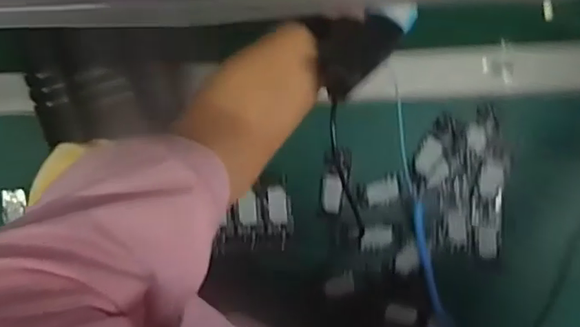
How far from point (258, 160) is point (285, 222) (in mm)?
155

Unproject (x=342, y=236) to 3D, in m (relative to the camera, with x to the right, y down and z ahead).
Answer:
(0.053, 0.074, 0.558)

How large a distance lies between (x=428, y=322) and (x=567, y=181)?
19.1 cm

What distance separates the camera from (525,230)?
53.3 cm

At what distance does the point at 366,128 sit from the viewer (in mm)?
545

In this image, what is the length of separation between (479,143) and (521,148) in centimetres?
4.0

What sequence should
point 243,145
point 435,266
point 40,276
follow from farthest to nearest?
point 435,266
point 243,145
point 40,276

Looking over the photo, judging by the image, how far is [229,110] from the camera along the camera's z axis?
1.197ft

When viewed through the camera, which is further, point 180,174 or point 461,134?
point 461,134

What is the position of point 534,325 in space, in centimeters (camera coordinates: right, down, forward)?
(23.5, 15.6, 52.6)

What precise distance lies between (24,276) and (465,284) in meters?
0.448

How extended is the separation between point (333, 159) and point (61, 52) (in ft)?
0.963

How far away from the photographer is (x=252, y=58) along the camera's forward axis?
1.245 feet

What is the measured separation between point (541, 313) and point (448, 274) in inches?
3.57

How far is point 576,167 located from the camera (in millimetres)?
497

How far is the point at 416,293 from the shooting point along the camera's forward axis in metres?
0.554

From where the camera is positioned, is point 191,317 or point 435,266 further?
point 435,266

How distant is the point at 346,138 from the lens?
548 mm

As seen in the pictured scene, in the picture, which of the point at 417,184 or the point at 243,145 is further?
the point at 417,184

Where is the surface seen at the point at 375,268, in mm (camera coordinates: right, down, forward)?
(87, 107, 558)

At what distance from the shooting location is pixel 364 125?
54.4cm

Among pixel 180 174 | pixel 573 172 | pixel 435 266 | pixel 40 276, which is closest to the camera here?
pixel 40 276

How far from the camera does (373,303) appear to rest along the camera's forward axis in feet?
1.839
